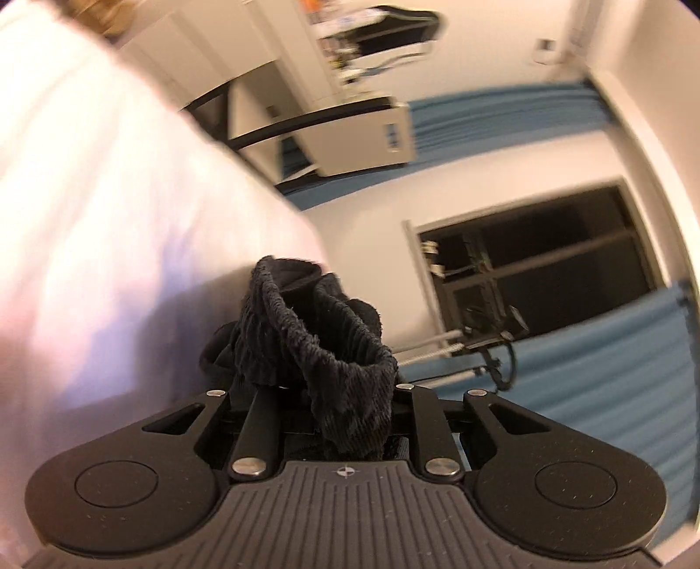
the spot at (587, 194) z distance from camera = 148 centimetres
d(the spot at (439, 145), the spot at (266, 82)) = 91 centimetres
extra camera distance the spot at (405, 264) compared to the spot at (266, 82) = 49 centimetres
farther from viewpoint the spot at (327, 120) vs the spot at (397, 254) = The spot at (397, 254)
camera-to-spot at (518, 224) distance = 159 centimetres
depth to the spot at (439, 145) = 153 centimetres
